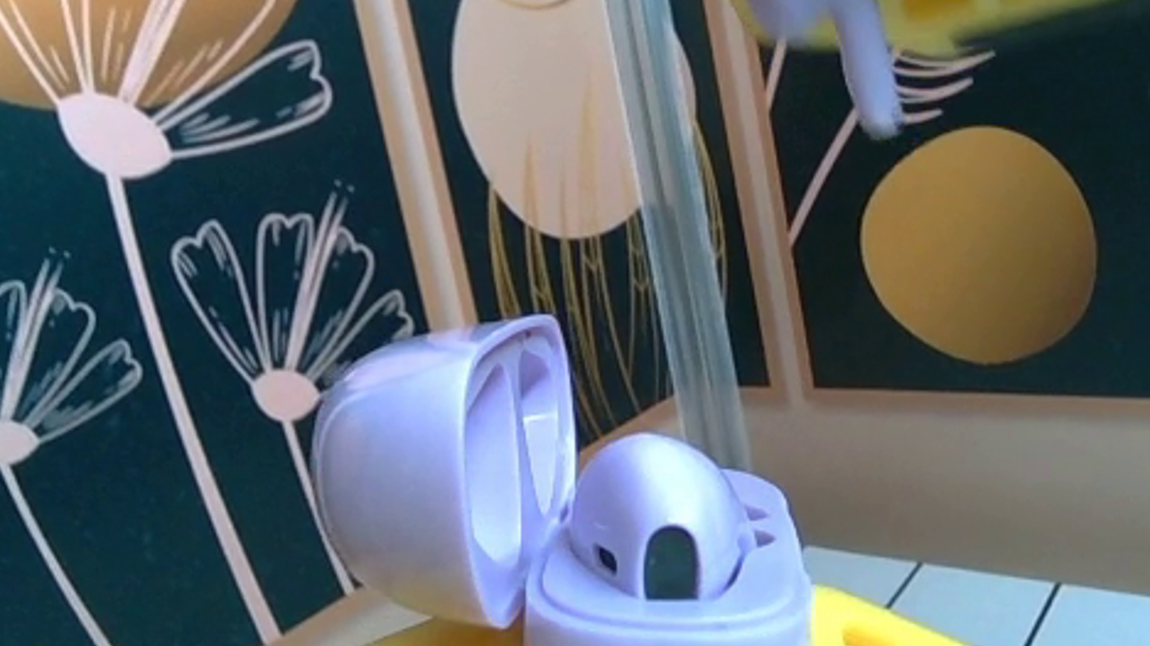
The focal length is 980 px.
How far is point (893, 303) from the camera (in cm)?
77.8
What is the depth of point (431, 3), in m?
0.669
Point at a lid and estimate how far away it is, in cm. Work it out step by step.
Position in the image: (448, 431)
Opposite edges: (435, 336), (458, 620)
Size in the image = sqrt((458 - 435)**2 + (620 - 336)**2) = 285 px
True size ~ 2.2 cm
Depth = focal length * true size / size in the image = 980 * 2.2 / 285 = 7.6 cm
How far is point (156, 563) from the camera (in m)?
0.510
